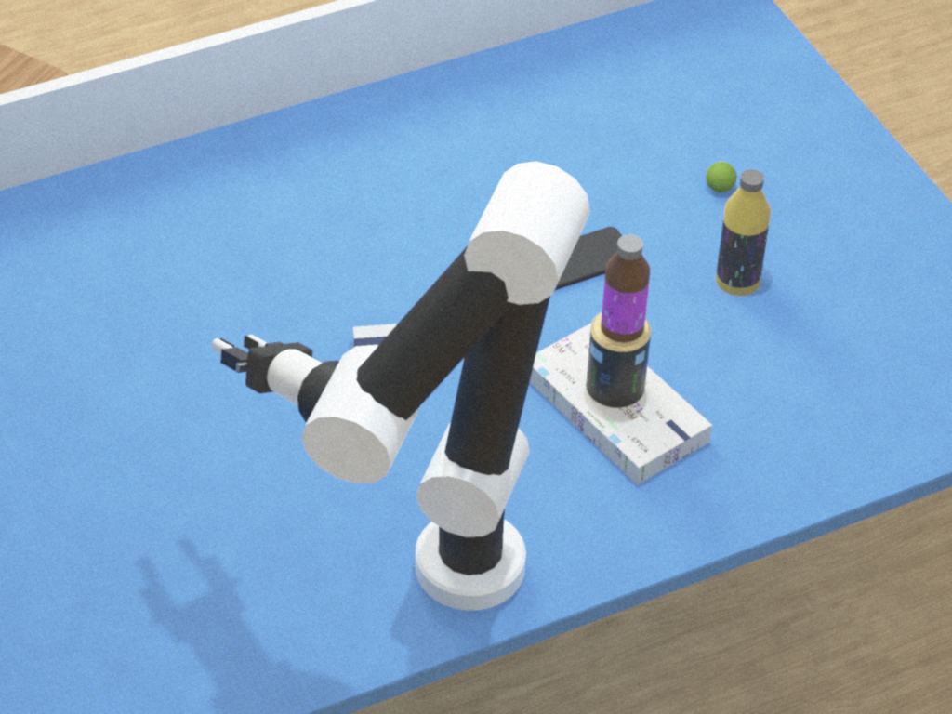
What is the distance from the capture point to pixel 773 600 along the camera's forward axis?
3730 mm

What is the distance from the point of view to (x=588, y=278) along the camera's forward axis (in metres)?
3.265

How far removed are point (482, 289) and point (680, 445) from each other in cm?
61.6

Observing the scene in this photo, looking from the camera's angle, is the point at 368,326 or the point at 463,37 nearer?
the point at 368,326

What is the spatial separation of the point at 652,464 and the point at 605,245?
401 mm

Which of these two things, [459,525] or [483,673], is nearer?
[459,525]

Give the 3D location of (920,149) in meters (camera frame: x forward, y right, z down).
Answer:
(4.441, 0.798, -0.373)

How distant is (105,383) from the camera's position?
3.121 metres

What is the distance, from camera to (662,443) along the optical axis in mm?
3029

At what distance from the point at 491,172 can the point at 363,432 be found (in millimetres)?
946

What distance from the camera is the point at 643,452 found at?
3019 millimetres

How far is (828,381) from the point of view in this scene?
10.343 feet

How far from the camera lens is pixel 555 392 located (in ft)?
10.150

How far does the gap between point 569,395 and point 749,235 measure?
32.5 centimetres

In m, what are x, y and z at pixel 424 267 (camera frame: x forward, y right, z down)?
(3.278, -0.068, -0.119)

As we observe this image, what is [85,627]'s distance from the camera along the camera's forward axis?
112.50 inches

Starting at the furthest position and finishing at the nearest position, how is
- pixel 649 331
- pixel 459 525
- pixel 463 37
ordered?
1. pixel 463 37
2. pixel 649 331
3. pixel 459 525
